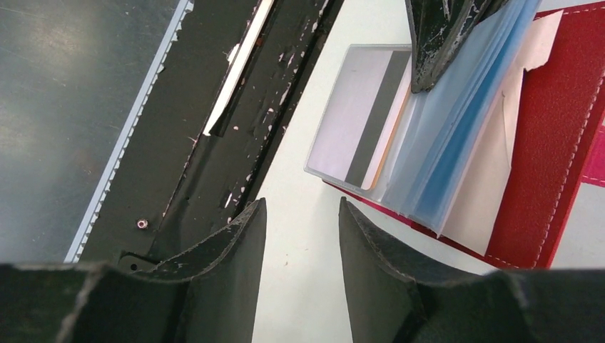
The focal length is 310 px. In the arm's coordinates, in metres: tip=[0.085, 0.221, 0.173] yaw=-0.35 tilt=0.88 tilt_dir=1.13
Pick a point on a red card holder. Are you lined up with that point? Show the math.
Red card holder: at (561, 108)
Where the gripper would land if lowered straight down: (284, 184)
Gap right in the picture: about 0.091 m
Gap up in the picture: about 0.041 m
Picture right, in the arm's axes = (cos(yaw), sin(yaw)) = (cos(-0.35), sin(-0.35)) = (0.939, -0.343)
Picture up, in the arm's axes = (-sin(yaw), cos(yaw)) = (0.343, 0.939)
Move = gap right * picture right + gap up * picture up = 0.091 * (0.939, -0.343) + 0.041 * (0.343, 0.939) = (0.100, 0.007) m
Target = tip + move = (0.085, 0.221) + (0.100, 0.007) = (0.185, 0.228) m
Distance to move = sqrt(0.100^2 + 0.007^2) = 0.100 m
Lined up (within 0.02 m)? 0.100 >= 0.02, so no
